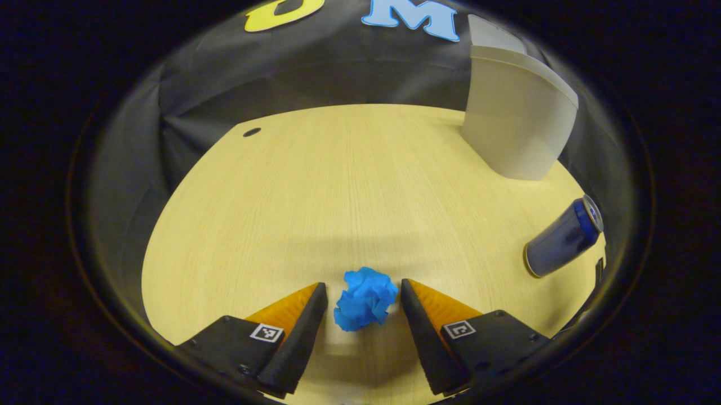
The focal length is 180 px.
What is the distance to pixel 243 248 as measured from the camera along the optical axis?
155mm

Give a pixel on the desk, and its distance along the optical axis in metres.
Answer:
[270,214], 0.185 metres

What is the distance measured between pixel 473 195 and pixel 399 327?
18.9 centimetres

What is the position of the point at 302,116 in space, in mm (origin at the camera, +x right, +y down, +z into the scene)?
(-150, -271, 408)

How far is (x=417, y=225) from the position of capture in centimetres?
17.1

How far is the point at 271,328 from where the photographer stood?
6.0 centimetres

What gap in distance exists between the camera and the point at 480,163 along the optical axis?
0.246 meters

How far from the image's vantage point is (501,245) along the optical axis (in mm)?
146

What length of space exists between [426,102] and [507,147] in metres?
0.375

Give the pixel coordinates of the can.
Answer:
(564, 235)

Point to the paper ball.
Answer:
(366, 298)

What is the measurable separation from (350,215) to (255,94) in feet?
1.818

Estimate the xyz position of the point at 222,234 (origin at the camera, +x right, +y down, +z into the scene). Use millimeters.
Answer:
(-161, 39, 166)

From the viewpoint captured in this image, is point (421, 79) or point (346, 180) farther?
point (421, 79)

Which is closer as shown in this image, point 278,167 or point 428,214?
point 428,214

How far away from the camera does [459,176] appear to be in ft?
0.726

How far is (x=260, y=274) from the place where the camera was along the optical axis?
0.450ft

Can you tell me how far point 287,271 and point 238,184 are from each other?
17.8 cm

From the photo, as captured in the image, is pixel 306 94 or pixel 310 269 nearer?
pixel 310 269

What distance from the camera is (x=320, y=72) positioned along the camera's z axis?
1.204 feet
